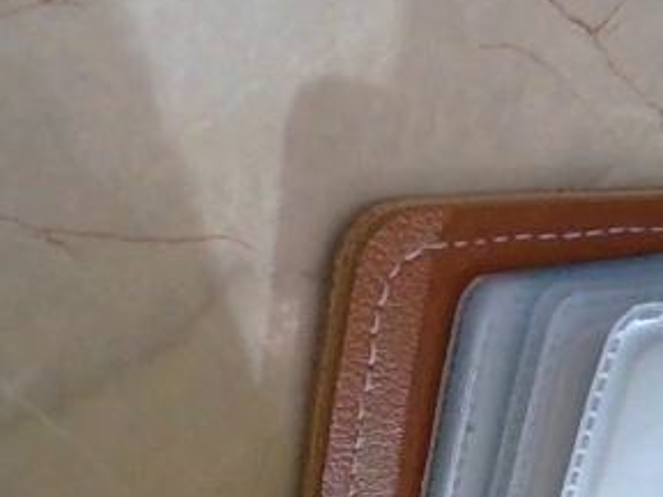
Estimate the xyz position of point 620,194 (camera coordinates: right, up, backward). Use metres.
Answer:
(0.029, 0.005, -0.091)

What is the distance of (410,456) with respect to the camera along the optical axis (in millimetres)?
87

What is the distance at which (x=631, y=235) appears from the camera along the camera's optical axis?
9.2 centimetres

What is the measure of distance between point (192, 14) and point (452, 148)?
0.089ft

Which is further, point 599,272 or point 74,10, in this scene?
point 599,272

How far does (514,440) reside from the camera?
8.8cm

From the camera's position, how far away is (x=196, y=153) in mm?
69

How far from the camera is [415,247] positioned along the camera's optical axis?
7.9 centimetres

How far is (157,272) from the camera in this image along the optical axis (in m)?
0.071

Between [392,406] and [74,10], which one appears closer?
[74,10]

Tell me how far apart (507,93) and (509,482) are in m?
0.038

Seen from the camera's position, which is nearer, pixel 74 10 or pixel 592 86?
pixel 74 10

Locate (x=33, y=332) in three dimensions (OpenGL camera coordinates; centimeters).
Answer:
(-2.2, -0.6, -6.7)

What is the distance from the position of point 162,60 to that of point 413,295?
3.0 centimetres

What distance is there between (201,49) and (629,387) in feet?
0.178

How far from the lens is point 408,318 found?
8.1 cm

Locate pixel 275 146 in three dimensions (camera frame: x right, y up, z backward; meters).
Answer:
(-0.004, 0.008, -0.072)

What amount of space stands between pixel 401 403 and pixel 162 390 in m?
0.023

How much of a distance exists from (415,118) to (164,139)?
0.073 feet

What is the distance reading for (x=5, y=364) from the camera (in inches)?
2.65

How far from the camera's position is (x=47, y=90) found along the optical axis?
6.2 cm
